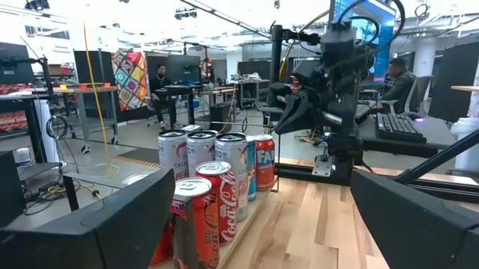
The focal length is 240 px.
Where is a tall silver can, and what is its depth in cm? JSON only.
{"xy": [230, 145], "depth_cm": 40.5}
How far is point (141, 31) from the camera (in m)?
5.357
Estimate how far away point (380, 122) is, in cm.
104.4
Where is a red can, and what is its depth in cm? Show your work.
Position in the image: (213, 170)
Edge pixels: (210, 162), (235, 234)
Apparent size = sqrt((235 - 210)**2 + (234 - 162)**2) = 76 px
Actual size ~ 12.3 cm
Depth = focal length * actual size / apparent size = 240 * 12.3 / 76 = 38.8 cm
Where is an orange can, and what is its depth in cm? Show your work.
Position in the image: (265, 143)
Edge pixels: (264, 134), (266, 189)
Apparent size = sqrt((266 - 264)**2 + (189 - 134)**2) = 55 px
Actual size ~ 12.8 cm
Depth = focal length * actual size / apparent size = 240 * 12.8 / 55 = 55.9 cm
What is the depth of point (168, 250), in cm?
33.6
